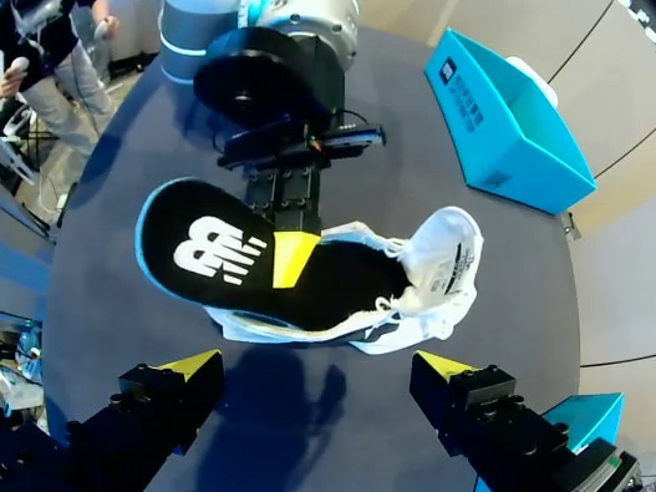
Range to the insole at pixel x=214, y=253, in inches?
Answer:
The camera is 4.9 inches from the insole at pixel x=214, y=253.
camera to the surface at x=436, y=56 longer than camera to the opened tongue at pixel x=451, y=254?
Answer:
yes
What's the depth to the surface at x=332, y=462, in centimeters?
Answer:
About 21.7 centimeters.
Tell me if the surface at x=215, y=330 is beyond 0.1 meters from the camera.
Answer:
yes
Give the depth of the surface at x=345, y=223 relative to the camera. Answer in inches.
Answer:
It's roughly 12.6 inches from the lens.
